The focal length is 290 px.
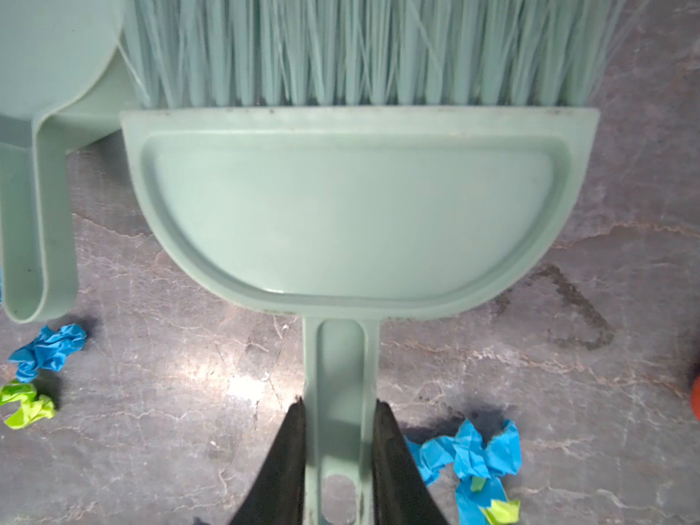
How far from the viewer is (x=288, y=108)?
0.240 ft

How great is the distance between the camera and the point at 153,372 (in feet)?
0.549

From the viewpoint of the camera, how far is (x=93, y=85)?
12.0 centimetres

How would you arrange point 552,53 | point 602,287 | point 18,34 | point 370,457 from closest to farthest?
point 552,53, point 370,457, point 602,287, point 18,34

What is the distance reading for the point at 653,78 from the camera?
0.392ft

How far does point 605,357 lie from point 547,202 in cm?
9.8

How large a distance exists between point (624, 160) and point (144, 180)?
0.176 m

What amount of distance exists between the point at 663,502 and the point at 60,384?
32.2 cm

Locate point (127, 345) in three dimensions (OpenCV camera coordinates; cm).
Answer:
(-13.0, 4.5, 16.7)

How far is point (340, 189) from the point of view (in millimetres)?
78

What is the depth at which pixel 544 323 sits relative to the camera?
0.136m

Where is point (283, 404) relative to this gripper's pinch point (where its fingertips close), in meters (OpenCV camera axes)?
(-0.030, 0.024, 0.062)

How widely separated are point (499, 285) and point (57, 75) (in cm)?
23.7

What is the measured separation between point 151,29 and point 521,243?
0.368 ft

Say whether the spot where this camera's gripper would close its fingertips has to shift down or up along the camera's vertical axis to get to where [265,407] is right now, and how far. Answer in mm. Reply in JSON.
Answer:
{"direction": "down", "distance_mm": 26}

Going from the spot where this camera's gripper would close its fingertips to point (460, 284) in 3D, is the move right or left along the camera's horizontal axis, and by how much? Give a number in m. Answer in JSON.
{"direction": "right", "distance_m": 0.035}

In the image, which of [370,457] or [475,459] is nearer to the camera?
[370,457]

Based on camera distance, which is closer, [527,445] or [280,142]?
[280,142]

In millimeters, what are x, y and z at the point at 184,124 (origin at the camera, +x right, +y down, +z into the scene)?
(-44, -35, 76)

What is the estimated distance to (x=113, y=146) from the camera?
0.154 meters

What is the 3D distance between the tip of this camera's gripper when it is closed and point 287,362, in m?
0.065

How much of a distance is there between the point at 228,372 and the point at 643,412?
7.70 inches

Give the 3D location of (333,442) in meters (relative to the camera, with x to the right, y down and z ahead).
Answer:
(-0.006, 0.054, 0.097)

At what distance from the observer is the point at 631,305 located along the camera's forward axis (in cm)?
13.1

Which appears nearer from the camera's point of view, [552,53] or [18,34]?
[552,53]

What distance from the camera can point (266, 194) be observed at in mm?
79

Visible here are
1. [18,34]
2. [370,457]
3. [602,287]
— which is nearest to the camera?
[370,457]
